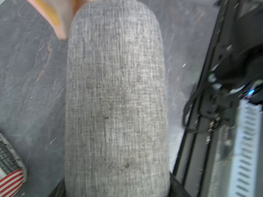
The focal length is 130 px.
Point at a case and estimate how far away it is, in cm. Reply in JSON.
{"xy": [116, 101], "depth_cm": 6.9}
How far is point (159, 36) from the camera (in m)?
0.083
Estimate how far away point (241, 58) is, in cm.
23.6
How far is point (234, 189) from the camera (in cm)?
23.3
